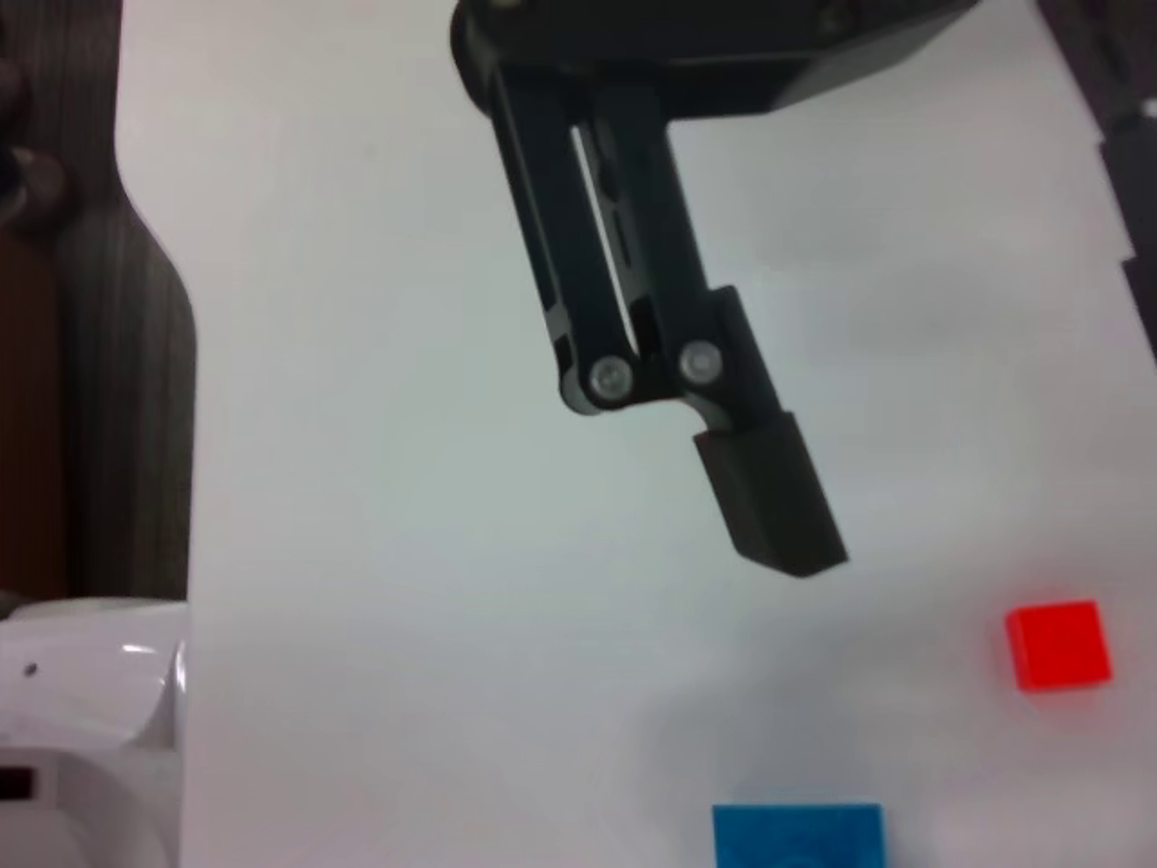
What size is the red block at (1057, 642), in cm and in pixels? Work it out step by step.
Real span ≈ 1.6 cm
Edges: (1052, 604), (1064, 688)
Apparent span = sqrt((1064 - 1052)^2 + (688 - 604)^2) = 85 px
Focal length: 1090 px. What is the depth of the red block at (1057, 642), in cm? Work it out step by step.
Depth = focal length * real span / apparent span = 1090 * 1.6 / 85 = 20.5 cm
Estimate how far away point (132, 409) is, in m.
1.120
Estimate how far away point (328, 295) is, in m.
0.265
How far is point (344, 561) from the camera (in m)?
0.245
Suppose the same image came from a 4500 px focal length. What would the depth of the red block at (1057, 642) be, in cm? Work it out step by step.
Depth = focal length * real span / apparent span = 4500 * 1.6 / 85 = 84.7 cm
